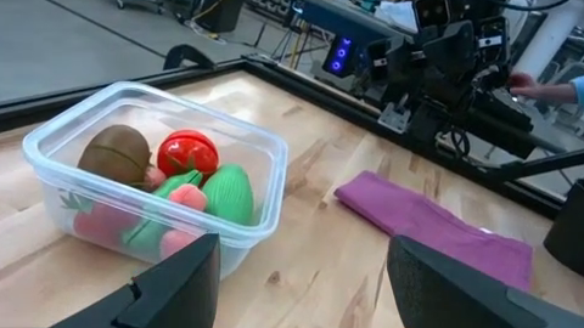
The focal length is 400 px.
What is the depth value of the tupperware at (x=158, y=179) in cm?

32.6 centimeters

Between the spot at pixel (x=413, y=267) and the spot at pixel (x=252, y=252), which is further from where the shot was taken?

the spot at pixel (x=252, y=252)

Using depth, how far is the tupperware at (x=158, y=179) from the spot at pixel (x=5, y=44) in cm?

260.9 centimeters

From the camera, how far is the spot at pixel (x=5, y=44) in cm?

226.2 centimeters

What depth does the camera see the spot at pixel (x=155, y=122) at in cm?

37.6 centimeters

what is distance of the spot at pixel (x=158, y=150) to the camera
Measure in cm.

34.6 centimeters

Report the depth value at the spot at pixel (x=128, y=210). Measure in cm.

24.2 centimeters

